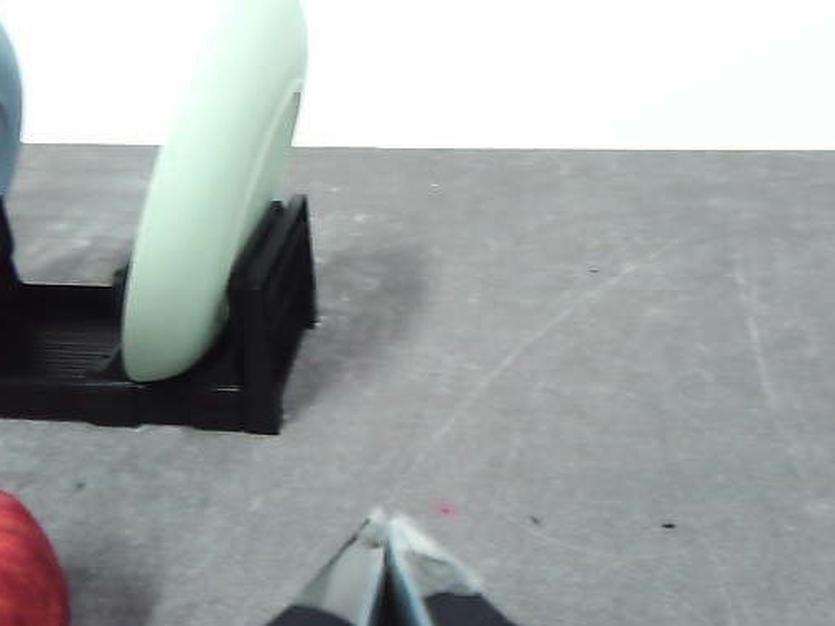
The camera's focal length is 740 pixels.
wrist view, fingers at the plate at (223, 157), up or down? It has to go up to point at the plate at (223, 157).
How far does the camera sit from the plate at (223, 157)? Around 27.5 centimetres.
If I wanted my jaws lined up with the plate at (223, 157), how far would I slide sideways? Approximately 6.1 centimetres to the left.
